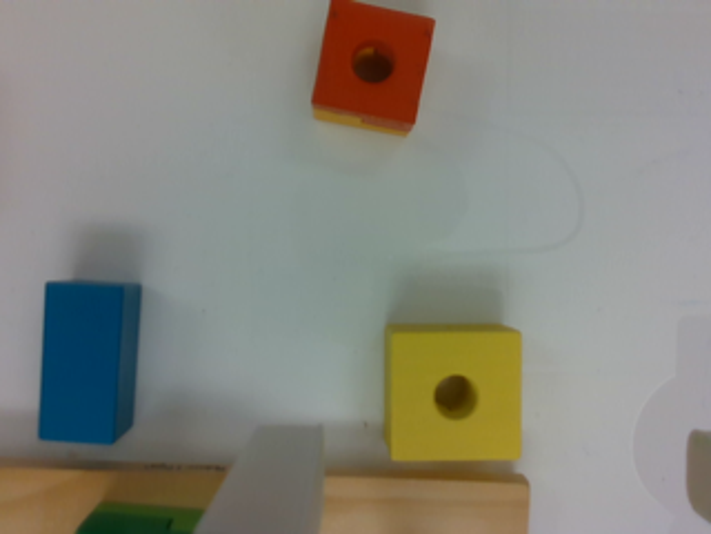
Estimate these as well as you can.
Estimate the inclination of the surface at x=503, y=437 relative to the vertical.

87 deg

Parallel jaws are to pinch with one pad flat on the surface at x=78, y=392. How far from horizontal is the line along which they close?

89 deg

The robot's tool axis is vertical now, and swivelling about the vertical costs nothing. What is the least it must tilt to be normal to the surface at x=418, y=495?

1 deg

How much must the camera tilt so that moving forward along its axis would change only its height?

2 deg

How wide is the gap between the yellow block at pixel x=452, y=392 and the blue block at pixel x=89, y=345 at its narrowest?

10.0 centimetres

